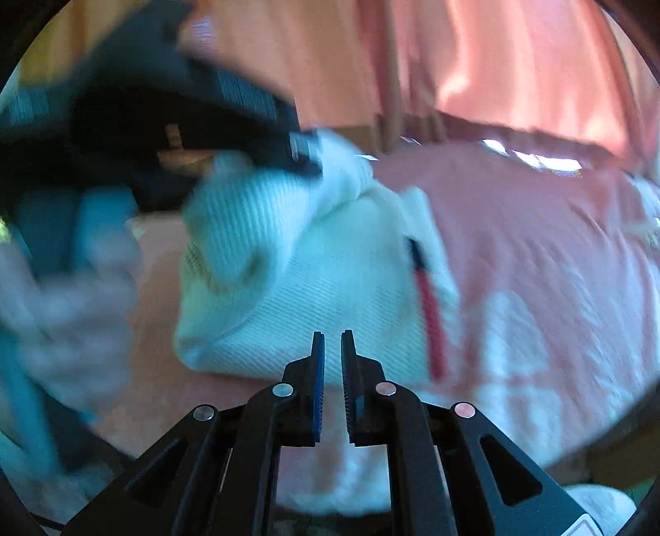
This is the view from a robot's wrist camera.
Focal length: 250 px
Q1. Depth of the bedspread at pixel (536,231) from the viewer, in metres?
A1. 0.267

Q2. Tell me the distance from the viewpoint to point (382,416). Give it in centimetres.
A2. 6.8

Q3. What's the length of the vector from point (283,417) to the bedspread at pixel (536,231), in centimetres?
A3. 37.8

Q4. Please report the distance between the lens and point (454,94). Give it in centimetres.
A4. 42.2

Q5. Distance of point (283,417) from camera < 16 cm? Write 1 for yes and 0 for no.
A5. 1

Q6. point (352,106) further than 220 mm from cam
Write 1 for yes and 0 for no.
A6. 1

